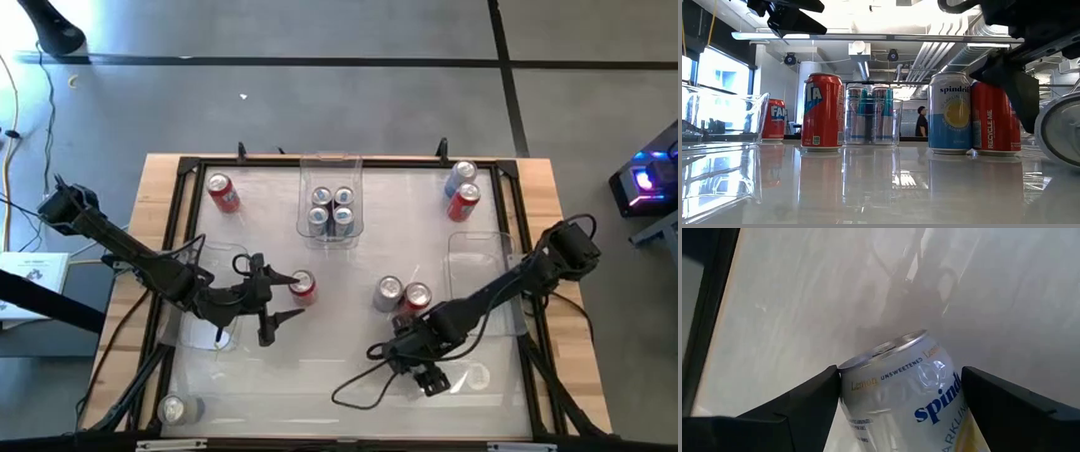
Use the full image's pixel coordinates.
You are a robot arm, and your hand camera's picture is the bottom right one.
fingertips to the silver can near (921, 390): 2 centimeters
